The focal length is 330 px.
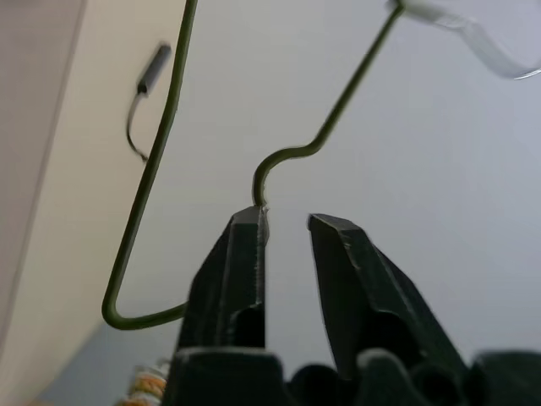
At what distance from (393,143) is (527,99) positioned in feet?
1.030

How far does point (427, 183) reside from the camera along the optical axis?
2.313 feet

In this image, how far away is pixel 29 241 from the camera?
34.0 cm

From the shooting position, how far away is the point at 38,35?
0.888ft

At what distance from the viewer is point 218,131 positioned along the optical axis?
681mm

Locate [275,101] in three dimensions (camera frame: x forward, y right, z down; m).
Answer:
(0.689, 0.018, -0.206)

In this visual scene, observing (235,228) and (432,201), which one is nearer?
(235,228)

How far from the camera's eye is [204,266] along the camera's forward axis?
0.235 ft

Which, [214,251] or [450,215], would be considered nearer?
[214,251]

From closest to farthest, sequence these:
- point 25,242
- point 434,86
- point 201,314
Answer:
point 201,314 → point 25,242 → point 434,86

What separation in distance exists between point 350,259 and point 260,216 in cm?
2.9

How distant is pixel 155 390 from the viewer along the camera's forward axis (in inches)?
15.38

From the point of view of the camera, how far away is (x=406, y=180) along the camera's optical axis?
69.9 centimetres

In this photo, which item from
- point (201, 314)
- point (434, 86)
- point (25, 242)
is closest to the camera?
point (201, 314)

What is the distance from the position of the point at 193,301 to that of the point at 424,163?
2.392 feet

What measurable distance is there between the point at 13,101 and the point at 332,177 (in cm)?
53.4

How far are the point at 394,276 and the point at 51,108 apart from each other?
35.0 cm

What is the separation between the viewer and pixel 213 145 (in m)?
0.682

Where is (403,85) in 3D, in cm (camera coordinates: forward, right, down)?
(67.8, 27.6, -23.6)

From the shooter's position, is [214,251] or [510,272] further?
[510,272]

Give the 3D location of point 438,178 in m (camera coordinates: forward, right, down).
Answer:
(0.707, 0.361, -0.049)

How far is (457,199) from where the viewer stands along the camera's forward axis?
0.717m

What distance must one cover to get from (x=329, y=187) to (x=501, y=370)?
2.102 ft
